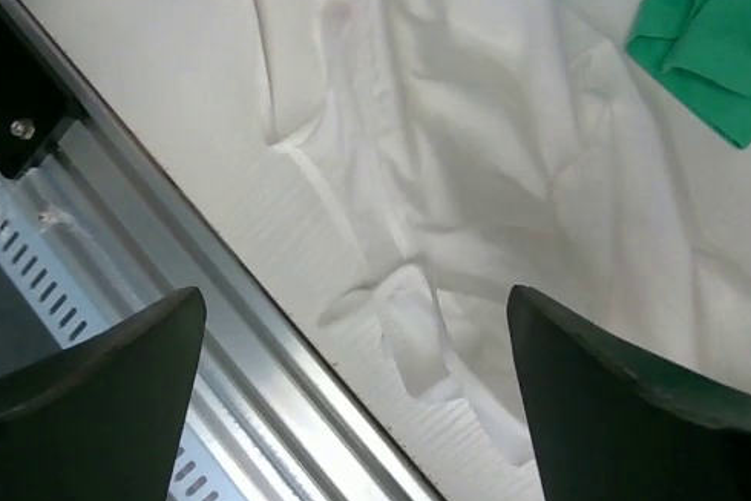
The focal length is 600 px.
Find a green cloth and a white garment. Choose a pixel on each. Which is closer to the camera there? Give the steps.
Green cloth: pixel (741, 28), depth ≈ 25.6 cm
White garment: pixel (482, 149), depth ≈ 30.3 cm
Comparison: 25.6 < 30.3
Closer to the camera: green cloth
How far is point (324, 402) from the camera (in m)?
0.329
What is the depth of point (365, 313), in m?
0.322
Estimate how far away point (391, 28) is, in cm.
31.5
